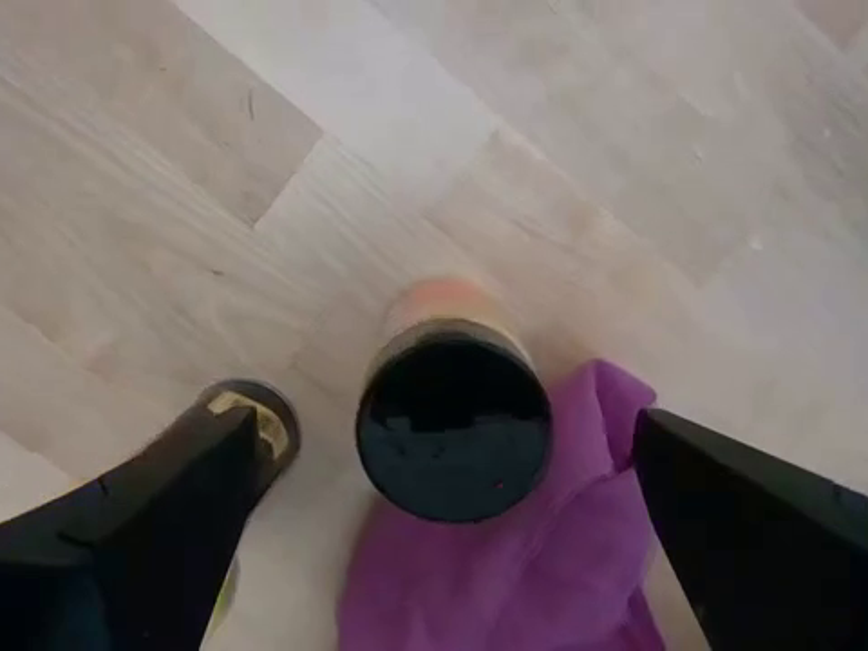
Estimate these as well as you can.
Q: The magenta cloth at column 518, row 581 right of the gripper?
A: Yes
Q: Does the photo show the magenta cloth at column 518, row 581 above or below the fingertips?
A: The magenta cloth at column 518, row 581 appears below the fingertips in the photo.
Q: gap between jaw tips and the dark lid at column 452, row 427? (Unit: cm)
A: I estimate 1.8 centimetres.
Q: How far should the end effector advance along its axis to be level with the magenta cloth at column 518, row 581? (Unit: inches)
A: Looks like 2.4 inches.
